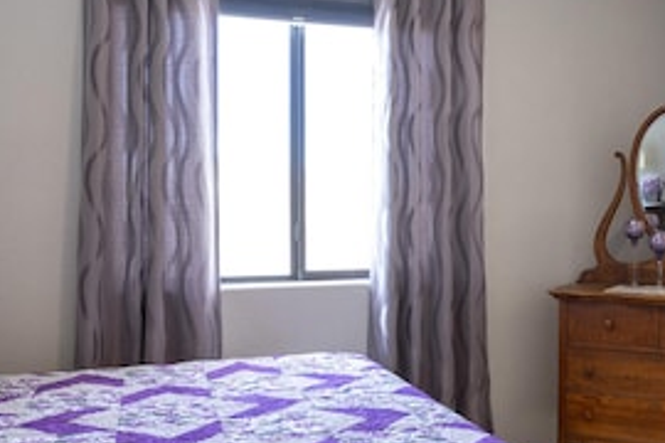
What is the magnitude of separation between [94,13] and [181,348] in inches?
50.4

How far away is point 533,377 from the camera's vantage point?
3.57 meters

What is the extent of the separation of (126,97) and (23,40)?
1.34 feet

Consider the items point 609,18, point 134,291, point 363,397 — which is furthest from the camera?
point 609,18

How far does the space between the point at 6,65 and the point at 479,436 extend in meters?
2.23

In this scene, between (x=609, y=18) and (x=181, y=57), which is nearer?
(x=181, y=57)

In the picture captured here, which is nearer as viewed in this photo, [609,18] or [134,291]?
[134,291]

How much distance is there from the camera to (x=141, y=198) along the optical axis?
3062 mm

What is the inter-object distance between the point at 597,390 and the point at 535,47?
5.25 ft

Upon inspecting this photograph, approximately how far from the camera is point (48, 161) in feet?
10.1

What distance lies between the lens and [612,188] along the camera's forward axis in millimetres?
3659

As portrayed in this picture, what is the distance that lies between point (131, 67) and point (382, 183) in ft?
3.46

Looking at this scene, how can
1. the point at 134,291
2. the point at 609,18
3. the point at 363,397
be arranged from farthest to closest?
the point at 609,18, the point at 134,291, the point at 363,397

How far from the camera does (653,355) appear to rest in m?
3.03

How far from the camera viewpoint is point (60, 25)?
3.08m

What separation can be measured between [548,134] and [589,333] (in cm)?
98

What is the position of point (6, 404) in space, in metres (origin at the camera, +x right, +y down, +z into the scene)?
(-0.86, 0.50, 2.31)

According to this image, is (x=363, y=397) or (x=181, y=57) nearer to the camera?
(x=363, y=397)

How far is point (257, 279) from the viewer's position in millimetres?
3381

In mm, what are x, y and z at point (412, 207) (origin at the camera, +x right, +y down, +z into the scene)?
(353, -58, 3287)

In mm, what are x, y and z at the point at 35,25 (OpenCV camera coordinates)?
(-1053, -717, 3063)

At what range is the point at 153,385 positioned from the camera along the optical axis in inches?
97.7

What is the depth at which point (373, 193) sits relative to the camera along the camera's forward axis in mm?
3328
